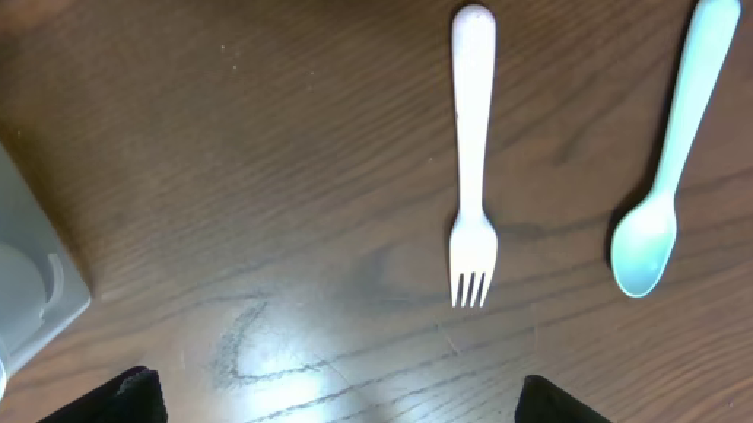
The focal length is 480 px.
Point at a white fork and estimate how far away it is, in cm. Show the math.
Position in the image: (472, 150)
Edge pixels: (472, 5), (472, 307)
Span in pixels = 307 - 5 = 302 px
Real span ~ 15.9 cm
Depth = focal length * real span / span in pixels = 480 * 15.9 / 302 = 25.3 cm
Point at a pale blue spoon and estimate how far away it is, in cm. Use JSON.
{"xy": [666, 167], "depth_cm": 24.6}
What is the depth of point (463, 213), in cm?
25.6
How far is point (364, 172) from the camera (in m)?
0.256
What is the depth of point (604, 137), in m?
0.252
